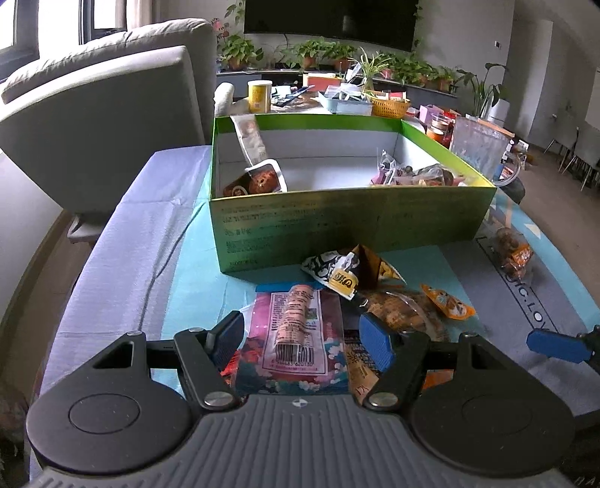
Question: distance camera pixel 300,373
I need it in centimetres.
Answer: about 13.5 centimetres

Question: Does the camera see pixel 395,205 at a greater distance than pixel 181,437? (yes/no)
Answer: yes

Question: What depth would a depth sensor at the camera report for pixel 216,341? I need it in centimetres.
Answer: about 9.8 centimetres

Question: Which is more close to camera, pixel 450,463 or pixel 164,62?
Answer: pixel 450,463

